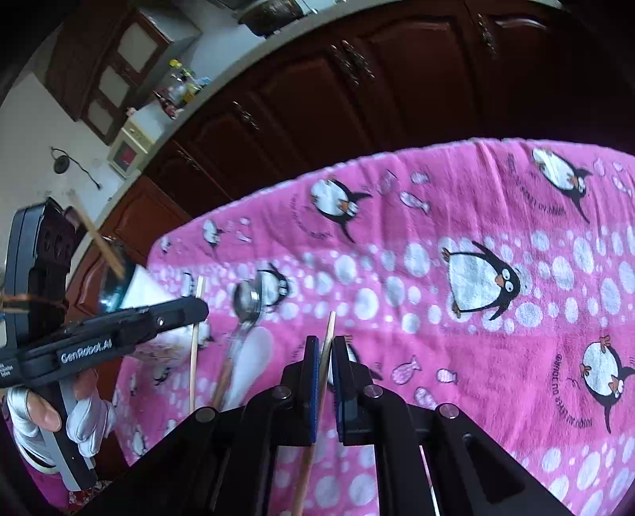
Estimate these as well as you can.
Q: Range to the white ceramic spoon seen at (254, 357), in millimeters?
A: About 208 millimeters
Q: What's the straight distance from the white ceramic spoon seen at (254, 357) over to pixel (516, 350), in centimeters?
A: About 20.6 centimeters
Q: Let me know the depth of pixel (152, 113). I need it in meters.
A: About 0.977 meters
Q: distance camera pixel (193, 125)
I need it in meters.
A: About 0.749 meters
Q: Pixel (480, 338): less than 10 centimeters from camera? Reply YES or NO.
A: NO
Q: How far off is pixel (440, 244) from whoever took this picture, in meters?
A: About 0.157 meters
